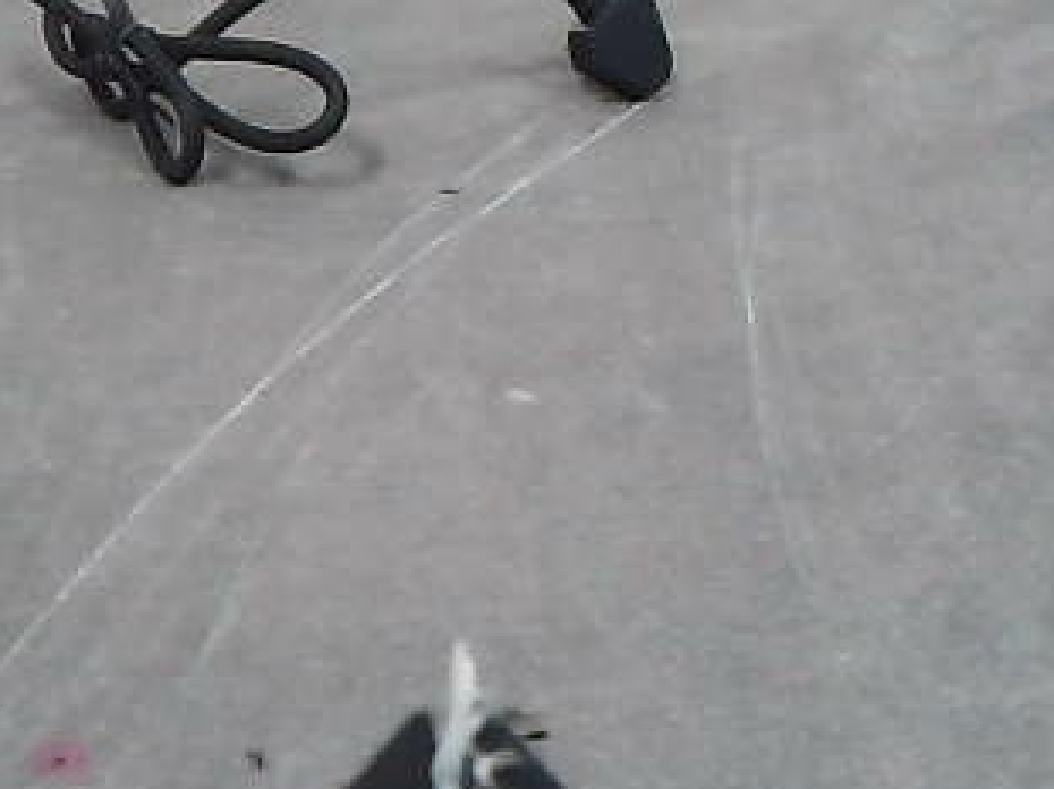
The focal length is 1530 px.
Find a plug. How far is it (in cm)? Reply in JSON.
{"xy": [623, 52], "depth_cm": 53.7}
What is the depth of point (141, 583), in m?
0.325
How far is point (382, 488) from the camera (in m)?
0.354
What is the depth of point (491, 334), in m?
0.412
